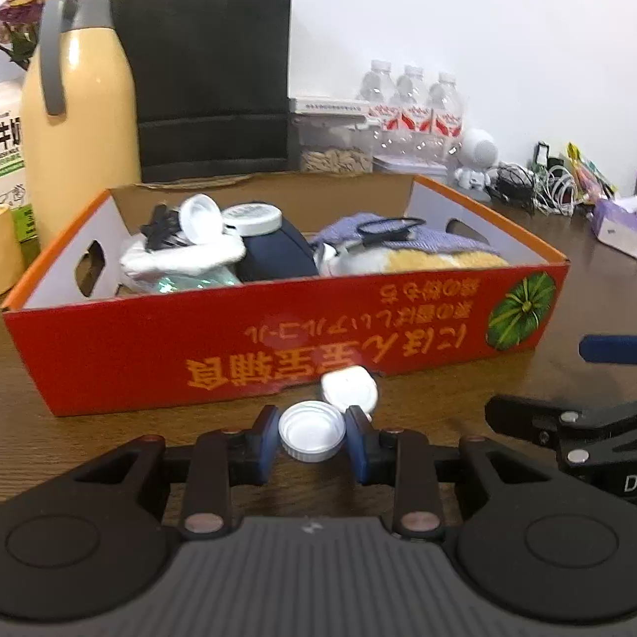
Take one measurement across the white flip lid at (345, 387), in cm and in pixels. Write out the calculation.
Physical span ≈ 3.0 cm
Edge pixels: (320, 384), (378, 393)
Span in the image = √((378 - 320)² + (393 - 384)²) = 59 px
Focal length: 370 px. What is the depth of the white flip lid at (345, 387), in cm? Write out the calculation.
Distance from the camera = focal length × physical span / span in the image = 370 × 3.0 / 59 = 18.8 cm
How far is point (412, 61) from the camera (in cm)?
51.2
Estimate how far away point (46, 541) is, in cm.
4.4
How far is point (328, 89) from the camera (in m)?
0.525
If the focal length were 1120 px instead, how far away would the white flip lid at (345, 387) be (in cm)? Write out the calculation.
Distance from the camera = focal length × physical span / span in the image = 1120 × 3.0 / 59 = 56.9 cm
